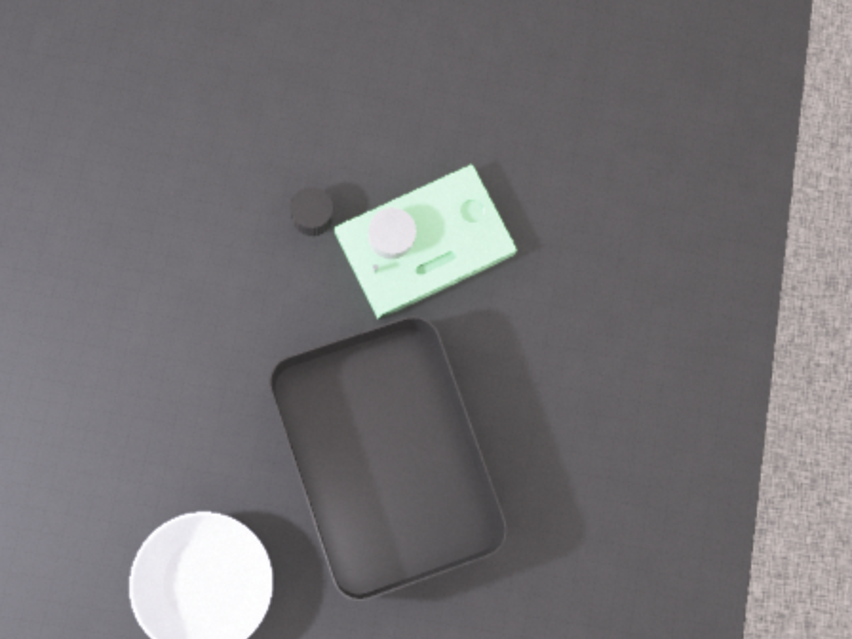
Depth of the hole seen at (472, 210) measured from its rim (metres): 0.006
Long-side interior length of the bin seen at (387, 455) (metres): 0.183
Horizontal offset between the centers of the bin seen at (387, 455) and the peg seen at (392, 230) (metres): 0.173
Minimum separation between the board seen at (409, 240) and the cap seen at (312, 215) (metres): 0.006
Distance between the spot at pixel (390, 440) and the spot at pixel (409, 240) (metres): 0.155
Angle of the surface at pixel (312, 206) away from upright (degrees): 90
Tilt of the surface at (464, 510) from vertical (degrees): 90
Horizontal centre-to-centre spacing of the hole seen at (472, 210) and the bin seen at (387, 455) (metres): 0.207
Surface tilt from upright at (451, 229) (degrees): 89
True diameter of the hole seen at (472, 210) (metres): 0.019
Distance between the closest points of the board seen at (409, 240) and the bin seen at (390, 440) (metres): 0.012
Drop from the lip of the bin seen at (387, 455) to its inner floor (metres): 0.044
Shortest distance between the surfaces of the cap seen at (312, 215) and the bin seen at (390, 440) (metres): 0.092
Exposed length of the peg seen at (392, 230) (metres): 0.018
